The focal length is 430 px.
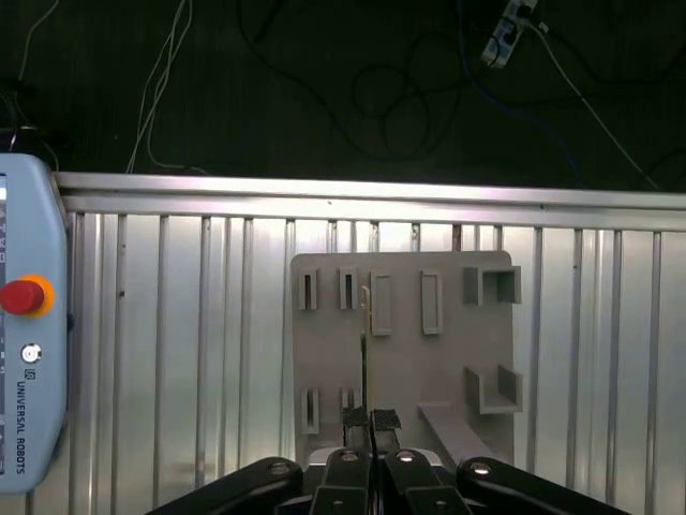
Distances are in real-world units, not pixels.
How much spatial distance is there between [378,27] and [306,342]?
116.1 centimetres

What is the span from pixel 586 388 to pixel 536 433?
66 millimetres

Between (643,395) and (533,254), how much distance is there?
6.92 inches

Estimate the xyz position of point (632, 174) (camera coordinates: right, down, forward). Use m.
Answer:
(0.874, -0.268, 1.259)

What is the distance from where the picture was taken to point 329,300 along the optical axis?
396mm

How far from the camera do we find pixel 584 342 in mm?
410

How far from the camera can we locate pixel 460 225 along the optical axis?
41.0 centimetres

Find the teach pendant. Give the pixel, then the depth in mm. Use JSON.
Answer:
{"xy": [27, 322], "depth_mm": 363}

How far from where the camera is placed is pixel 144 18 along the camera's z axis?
1243 millimetres

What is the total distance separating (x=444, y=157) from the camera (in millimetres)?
1251

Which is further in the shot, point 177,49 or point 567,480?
point 177,49

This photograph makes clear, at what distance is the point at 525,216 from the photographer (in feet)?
1.342

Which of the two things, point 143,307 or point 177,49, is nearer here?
point 143,307

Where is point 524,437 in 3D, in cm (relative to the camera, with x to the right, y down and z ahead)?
(17.8, 16.8, 40.8)

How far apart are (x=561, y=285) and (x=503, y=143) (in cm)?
96.3

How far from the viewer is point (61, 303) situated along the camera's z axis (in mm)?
368

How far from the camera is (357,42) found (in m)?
1.248
